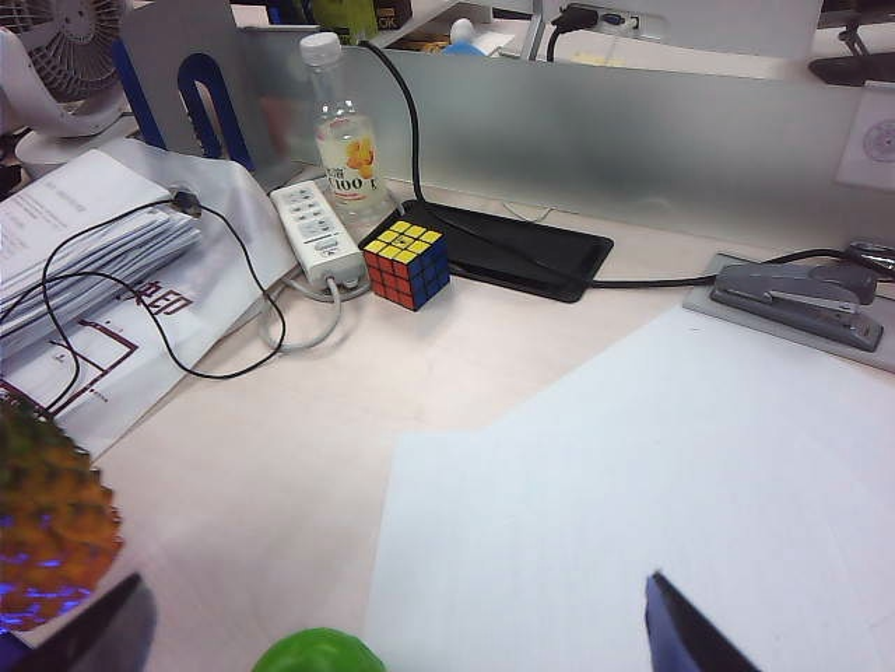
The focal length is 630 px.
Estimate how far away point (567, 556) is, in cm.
42.1
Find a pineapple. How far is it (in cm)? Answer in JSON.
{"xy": [60, 542], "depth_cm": 34.5}
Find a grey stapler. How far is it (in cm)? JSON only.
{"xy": [815, 300], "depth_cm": 52.8}
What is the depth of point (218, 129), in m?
0.822
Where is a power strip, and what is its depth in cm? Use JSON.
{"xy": [327, 252], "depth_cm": 64.1}
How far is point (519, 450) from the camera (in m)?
0.489
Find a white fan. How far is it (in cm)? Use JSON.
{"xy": [60, 87], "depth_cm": 81.2}
